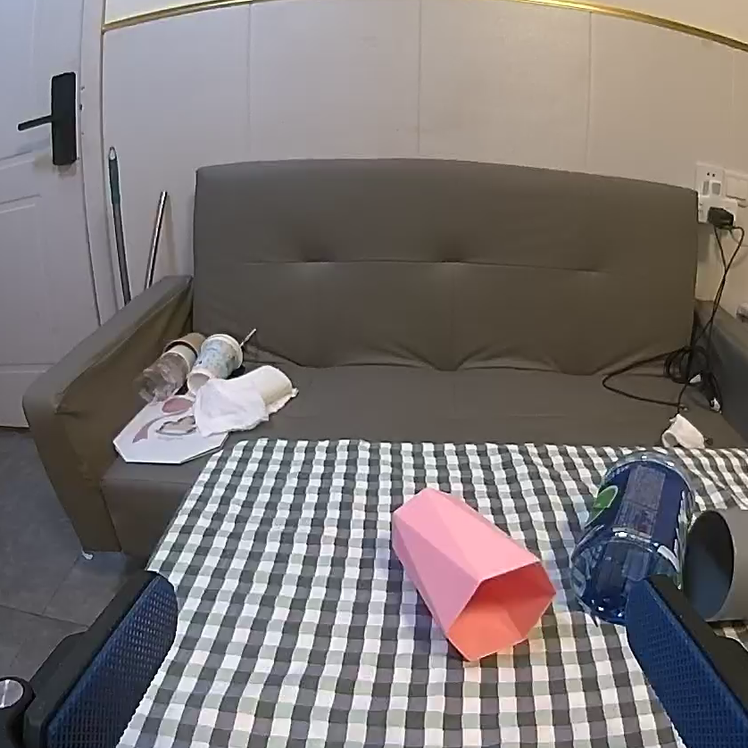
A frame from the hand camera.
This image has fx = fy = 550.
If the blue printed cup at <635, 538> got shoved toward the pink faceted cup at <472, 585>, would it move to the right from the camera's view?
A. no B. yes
A
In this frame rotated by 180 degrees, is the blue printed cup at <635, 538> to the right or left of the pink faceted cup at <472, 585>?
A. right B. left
B
